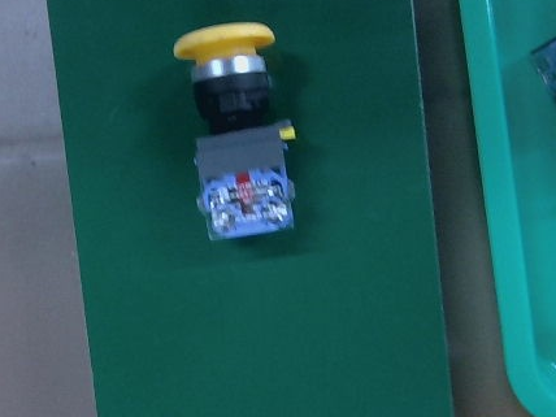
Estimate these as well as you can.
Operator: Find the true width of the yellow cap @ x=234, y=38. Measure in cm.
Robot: approx. 1.1 cm
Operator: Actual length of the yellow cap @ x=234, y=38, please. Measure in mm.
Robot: approx. 37 mm
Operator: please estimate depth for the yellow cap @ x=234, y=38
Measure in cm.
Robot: approx. 22.3 cm
